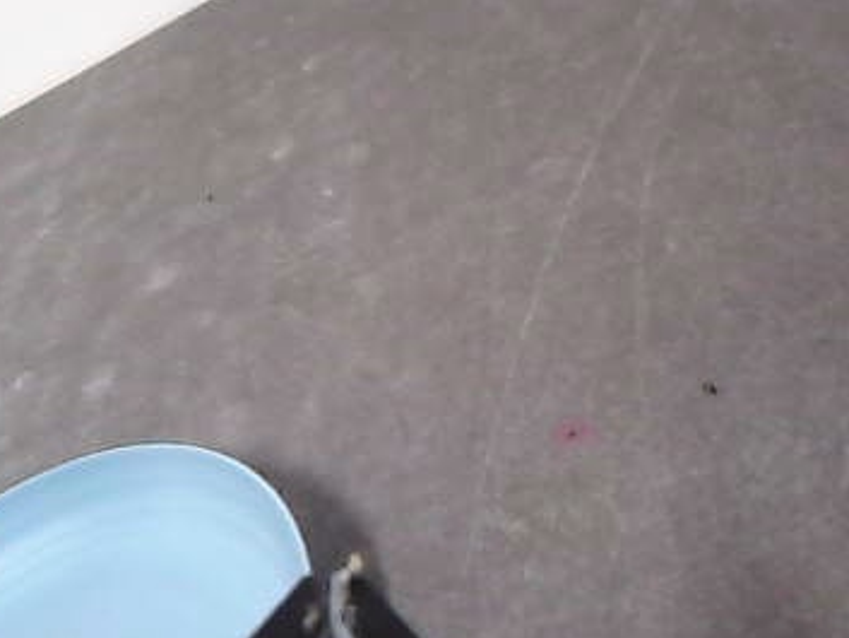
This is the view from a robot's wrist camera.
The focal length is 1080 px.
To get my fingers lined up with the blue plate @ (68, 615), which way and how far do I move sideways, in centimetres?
Left: 8.2 centimetres.

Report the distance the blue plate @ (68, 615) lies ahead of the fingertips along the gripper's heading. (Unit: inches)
Roughly 6.9 inches.

